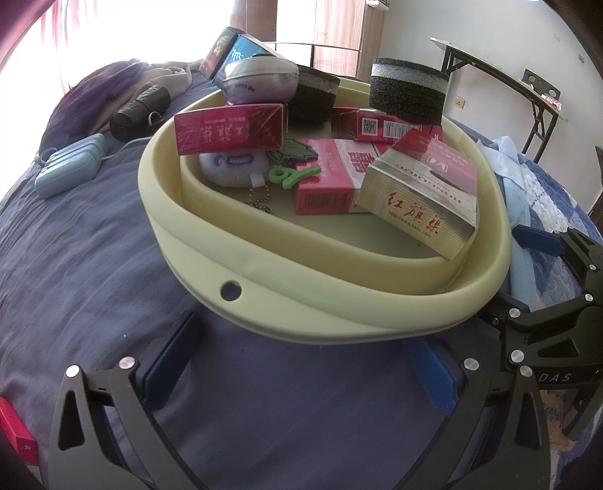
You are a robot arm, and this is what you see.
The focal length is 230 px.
Any idea how far the spot at pixel (290, 436) is from the spot at pixel (471, 116)? In m, please. About 2.147 m.
Does the spot at pixel (300, 318) or the spot at pixel (141, 137) sit farther from the camera? The spot at pixel (141, 137).
How far off is the spot at pixel (237, 417) from whoever took this picture? In m, please. About 0.075 m.
Please compute the straight-line distance between the spot at pixel (237, 417) and the spot at pixel (141, 137). In m, please. About 0.281 m.
Which has the lower depth value, the spot at pixel (101, 276) or the spot at pixel (290, 436)? The spot at pixel (290, 436).
